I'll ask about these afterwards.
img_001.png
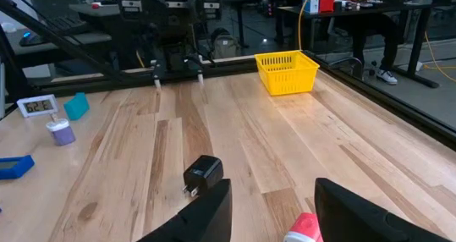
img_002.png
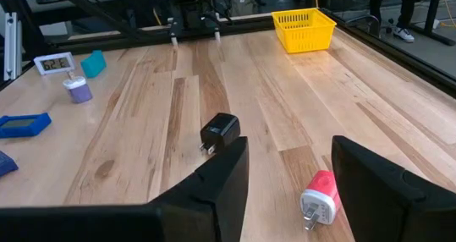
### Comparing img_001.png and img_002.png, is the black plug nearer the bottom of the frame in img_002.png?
No

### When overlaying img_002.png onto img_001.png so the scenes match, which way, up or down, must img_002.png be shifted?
Down

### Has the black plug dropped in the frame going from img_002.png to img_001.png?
Yes

